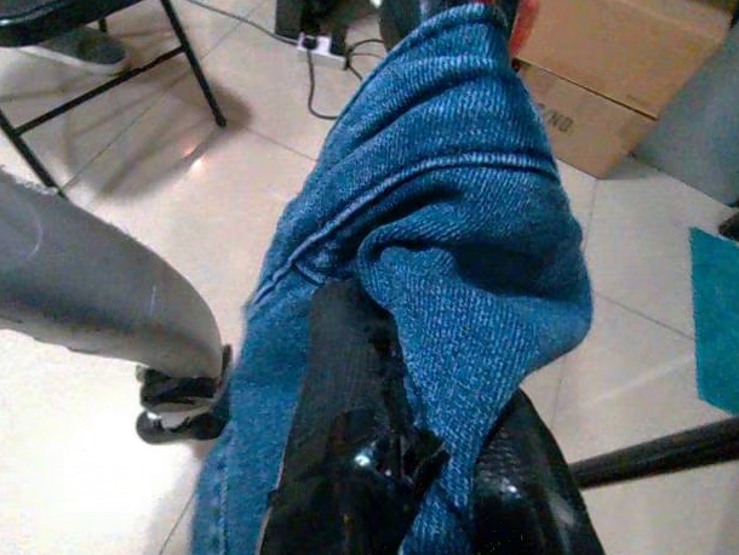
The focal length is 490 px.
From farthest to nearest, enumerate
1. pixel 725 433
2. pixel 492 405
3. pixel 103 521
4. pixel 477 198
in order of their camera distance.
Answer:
pixel 103 521 > pixel 725 433 > pixel 477 198 > pixel 492 405

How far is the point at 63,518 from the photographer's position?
73.3 cm

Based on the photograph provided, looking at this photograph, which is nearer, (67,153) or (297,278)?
(297,278)

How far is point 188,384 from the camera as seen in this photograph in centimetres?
56.6

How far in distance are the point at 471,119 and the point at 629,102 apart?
124.9 centimetres

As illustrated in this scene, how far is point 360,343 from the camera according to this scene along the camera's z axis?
0.07 meters

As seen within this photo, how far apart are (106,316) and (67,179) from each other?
828 millimetres

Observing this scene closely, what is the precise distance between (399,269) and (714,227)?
4.766 ft

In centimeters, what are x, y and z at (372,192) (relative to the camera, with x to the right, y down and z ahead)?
(0.0, -1.6, 8.9)

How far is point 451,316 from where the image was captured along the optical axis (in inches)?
2.66

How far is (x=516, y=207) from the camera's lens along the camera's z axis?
0.285 feet

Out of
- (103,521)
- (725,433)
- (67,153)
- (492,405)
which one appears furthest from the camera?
(67,153)

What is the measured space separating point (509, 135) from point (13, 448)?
3.114 ft

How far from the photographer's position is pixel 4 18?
71.4 centimetres

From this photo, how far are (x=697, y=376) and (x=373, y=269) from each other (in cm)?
115.8

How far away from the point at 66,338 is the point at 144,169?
0.82 metres

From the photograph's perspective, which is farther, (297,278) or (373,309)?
(297,278)

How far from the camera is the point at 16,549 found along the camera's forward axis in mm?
706

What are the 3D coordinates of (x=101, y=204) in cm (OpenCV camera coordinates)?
(-56.2, -15.3, 100.7)

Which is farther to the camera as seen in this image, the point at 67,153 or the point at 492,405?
the point at 67,153

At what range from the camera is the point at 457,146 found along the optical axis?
0.09 metres

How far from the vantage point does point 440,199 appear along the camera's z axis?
3.25 inches

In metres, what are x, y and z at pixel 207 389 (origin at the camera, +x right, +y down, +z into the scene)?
(-0.201, 0.139, 0.602)
